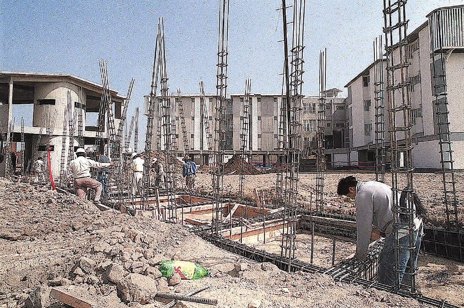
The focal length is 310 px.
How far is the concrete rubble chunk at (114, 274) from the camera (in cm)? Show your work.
Opposite edges: (119, 264), (110, 282)
Actual span ≈ 15.9 cm
Span in the image = sqrt((119 - 110)^2 + (282 - 264)^2) = 20 px
Depth = focal length * actual span / span in the image = 310 * 15.9 / 20 = 246.4 cm
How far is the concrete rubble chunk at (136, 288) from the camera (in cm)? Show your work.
Opposite edges: (116, 288), (156, 288)
Actual span ≈ 30.6 cm
Span in the image = 156 - 116 = 40 px
Depth = focal length * actual span / span in the image = 310 * 30.6 / 40 = 237.2 cm
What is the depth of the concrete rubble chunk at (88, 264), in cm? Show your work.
Opposite edges: (79, 264), (95, 264)
Actual span ≈ 14.8 cm
Span in the image = 95 - 79 = 16 px
Depth = focal length * actual span / span in the image = 310 * 14.8 / 16 = 286.8 cm
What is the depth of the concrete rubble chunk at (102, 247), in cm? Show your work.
Opposite edges: (93, 246), (112, 247)
Actual span ≈ 20.1 cm
Span in the image = sqrt((112 - 93)^2 + (247 - 246)^2) = 19 px
Depth = focal length * actual span / span in the image = 310 * 20.1 / 19 = 327.9 cm
